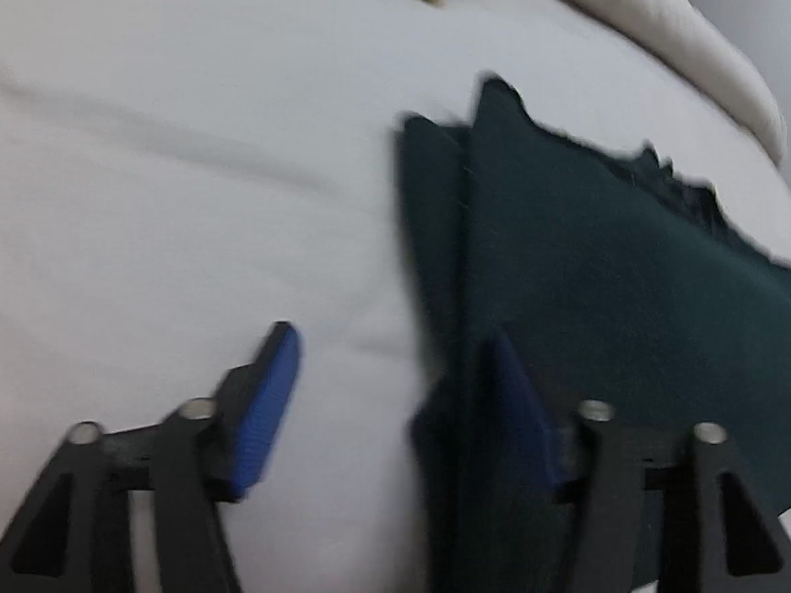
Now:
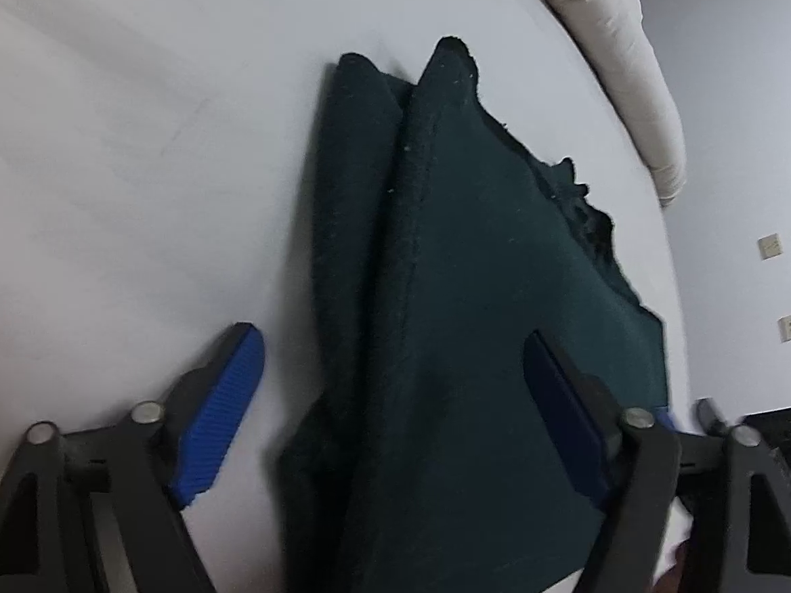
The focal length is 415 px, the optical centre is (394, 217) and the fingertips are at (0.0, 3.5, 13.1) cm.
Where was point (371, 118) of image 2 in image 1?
[435, 161]
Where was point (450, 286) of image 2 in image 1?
[532, 264]
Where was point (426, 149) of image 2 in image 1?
[487, 172]
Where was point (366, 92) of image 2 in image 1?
[427, 143]
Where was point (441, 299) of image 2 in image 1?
[527, 275]
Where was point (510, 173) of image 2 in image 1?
[581, 171]
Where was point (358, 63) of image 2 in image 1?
[419, 124]
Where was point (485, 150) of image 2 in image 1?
[549, 158]
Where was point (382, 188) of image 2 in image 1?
[459, 209]
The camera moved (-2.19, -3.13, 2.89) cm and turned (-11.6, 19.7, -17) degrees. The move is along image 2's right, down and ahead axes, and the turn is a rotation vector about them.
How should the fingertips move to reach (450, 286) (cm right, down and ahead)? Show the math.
Same point in image 1: (532, 264)
Lens distortion: small
With the camera's turn undone = (532, 264) rotated by (11.6, -19.7, 17) degrees = (379, 196)
Parallax in y = 196 - 286 = -90 px
Pixels from centre = 196 - 217 = -21 px
Depth = (focal length · move down - pixels from centre · move ahead) / parallax = (415 · (-3.13) - (-21) · 2.89) / (-90) = (-1298.95 - (-60.69)) / (-90) = -1238.26 / (-90) = 13.8 cm
Right of the camera = (x - centre x) · depth / focal length = (450 - 394) · 13.8 / 415 = 1.9 cm
Down from the camera = (y - centre y) · depth / focal length = (286 - 217) · 13.8 / 415 = 2.3 cm
Offset = (right, down, depth) - fingertips = (1.9, 2.3, 13.8) - (0.0, 3.5, 13.1) = (1.9, -1.2, 0.7) cm
Between the fingers? maybe
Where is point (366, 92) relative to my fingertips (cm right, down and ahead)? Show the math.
Same point in image 1: (427, 143)
Lens distortion: small
With the camera's turn undone = (427, 143) rotated by (11.6, -19.7, 17) degrees = (317, 41)
Parallax in y = 41 - 92 = -51 px
Pixels from centre = 41 - 217 = -176 px
Depth = (focal length · move down - pixels from centre · move ahead) / parallax = (415 · (-3.13) - (-176) · 2.89) / (-51) = (-1298.95 - (-508.64)) / (-51) = -790.31 / (-51) = 15.5 cm
Right of the camera = (x - centre x) · depth / focal length = (366 - 394) · 15.5 / 415 = -1.0 cm
Down from the camera = (y - centre y) · depth / focal length = (92 - 217) · 15.5 / 415 = -4.7 cm
Offset = (right, down, depth) - fingertips = (-1.0, -4.7, 15.5) - (0.0, 3.5, 13.1) = (-1.0, -8.2, 2.4) cm
Between the fingers? no
